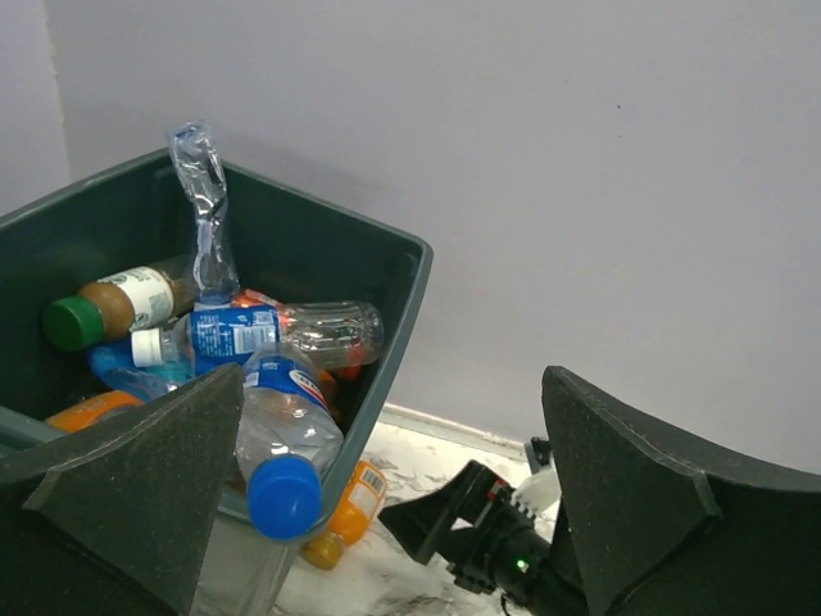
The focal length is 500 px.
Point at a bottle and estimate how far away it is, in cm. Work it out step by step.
Pixel: (137, 298)
Edge pixels: (44, 331), (190, 282)
Apparent span = √((190 - 44)² + (331 - 282)²) = 154 px
True span ≈ 12.7 cm
Depth = focal length · true span / apparent span = 500 · 12.7 / 154 = 41.2 cm
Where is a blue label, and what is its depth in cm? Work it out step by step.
Pixel: (226, 334)
Edge pixels: (193, 343), (278, 332)
Apparent span = √((278 - 193)² + (343 - 332)²) = 86 px
True span ≈ 6.9 cm
Depth = focal length · true span / apparent span = 500 · 6.9 / 86 = 40.1 cm
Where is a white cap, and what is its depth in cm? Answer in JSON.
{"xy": [146, 343], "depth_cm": 41.0}
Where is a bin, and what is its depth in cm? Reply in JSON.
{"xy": [303, 249], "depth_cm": 50.3}
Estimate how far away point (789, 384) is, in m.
0.691
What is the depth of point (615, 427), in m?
0.095
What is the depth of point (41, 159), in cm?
53.2
